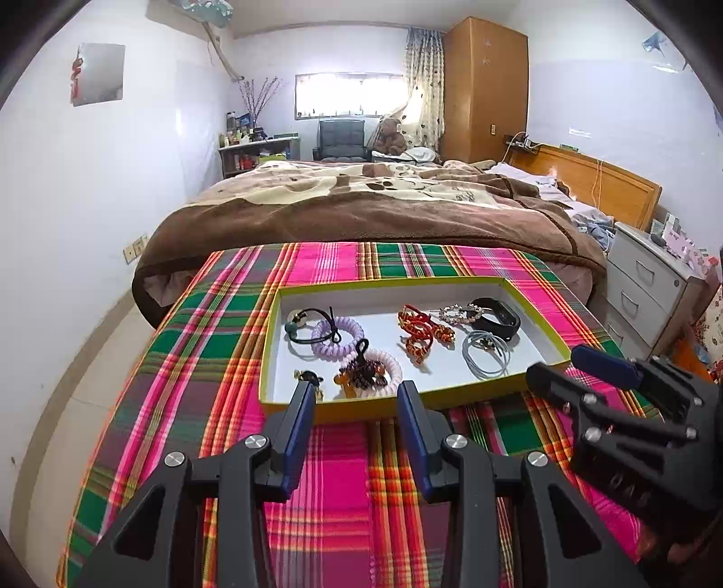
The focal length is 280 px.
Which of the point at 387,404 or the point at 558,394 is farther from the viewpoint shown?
the point at 387,404

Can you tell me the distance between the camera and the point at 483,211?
34.13 inches

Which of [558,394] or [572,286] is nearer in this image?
[558,394]

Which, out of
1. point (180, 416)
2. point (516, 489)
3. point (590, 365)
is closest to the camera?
point (516, 489)

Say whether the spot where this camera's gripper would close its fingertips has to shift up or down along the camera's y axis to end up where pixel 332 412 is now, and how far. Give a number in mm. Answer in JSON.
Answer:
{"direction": "down", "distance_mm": 32}

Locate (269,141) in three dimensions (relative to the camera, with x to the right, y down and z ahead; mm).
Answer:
(-827, -1635, 2131)

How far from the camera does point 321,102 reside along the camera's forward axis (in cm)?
225.7

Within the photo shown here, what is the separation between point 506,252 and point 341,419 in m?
0.44

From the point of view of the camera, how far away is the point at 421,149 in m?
2.38

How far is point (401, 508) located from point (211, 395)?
178 millimetres

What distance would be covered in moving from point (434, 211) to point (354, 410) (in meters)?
0.81

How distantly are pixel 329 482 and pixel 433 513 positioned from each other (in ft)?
0.24

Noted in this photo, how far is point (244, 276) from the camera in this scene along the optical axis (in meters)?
0.38

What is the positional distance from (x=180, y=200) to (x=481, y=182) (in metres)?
2.00

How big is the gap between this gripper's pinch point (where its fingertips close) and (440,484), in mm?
71

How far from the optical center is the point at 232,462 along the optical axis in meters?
0.07

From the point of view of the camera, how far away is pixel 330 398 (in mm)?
216

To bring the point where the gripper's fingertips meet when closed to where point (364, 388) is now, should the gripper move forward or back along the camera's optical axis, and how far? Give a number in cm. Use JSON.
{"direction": "forward", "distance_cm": 8.3}

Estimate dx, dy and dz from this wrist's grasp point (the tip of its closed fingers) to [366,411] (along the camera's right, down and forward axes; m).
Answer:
(0.006, 0.032, 0.059)

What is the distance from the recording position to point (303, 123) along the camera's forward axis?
234.0 cm

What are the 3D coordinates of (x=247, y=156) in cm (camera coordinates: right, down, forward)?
(-108.2, -156.1, 224.0)

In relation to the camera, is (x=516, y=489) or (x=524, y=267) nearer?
(x=516, y=489)

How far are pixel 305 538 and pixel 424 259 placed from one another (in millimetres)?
390

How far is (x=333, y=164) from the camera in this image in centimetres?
157.2

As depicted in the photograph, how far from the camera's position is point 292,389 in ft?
0.73

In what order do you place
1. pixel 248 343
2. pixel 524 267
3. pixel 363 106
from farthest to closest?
1. pixel 363 106
2. pixel 524 267
3. pixel 248 343

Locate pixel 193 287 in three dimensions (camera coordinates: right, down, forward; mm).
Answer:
(-239, -42, 352)
